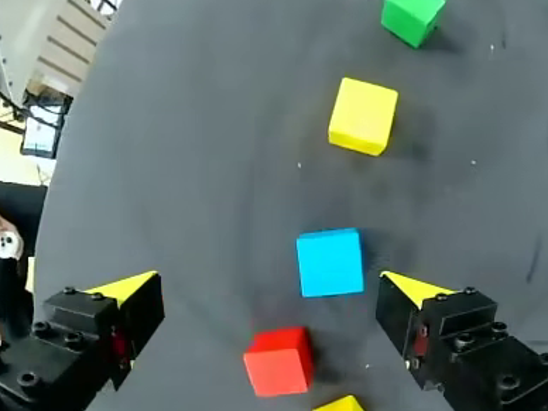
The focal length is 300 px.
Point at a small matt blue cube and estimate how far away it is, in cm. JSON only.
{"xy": [329, 256], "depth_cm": 13.5}
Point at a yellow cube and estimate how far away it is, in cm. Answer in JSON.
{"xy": [366, 105], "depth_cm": 14.1}
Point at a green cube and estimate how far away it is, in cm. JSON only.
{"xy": [414, 6], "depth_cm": 14.3}
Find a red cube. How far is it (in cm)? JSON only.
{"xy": [278, 355], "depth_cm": 13.2}
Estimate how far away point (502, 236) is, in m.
0.145
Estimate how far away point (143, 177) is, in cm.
19.3
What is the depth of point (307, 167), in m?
0.173
